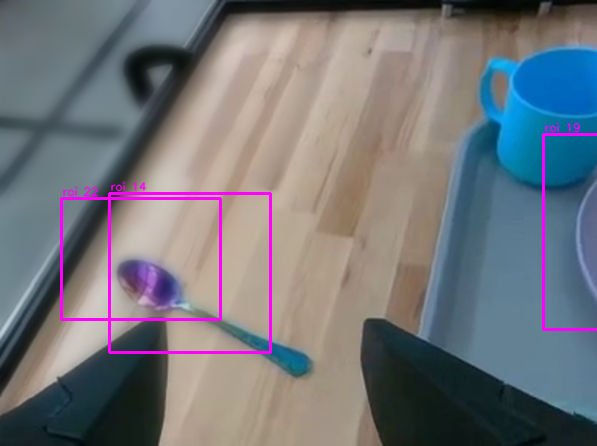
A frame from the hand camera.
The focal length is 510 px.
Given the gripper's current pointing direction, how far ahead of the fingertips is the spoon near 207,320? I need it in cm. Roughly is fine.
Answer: 32 cm
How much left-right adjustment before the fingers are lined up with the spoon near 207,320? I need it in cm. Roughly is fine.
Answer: 3 cm to the left
